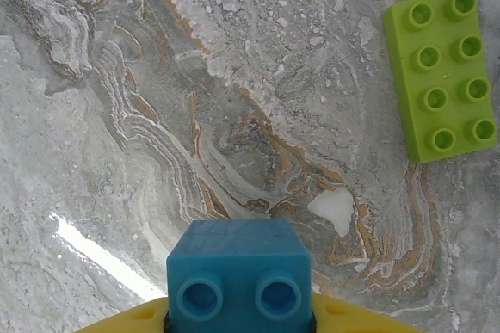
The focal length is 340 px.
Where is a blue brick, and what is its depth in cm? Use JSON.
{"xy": [238, 274], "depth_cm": 7.4}
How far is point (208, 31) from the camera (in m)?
0.125
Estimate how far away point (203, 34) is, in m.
0.126
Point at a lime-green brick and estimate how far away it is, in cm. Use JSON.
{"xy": [432, 30], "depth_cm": 11.6}
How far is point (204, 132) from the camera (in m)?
0.131
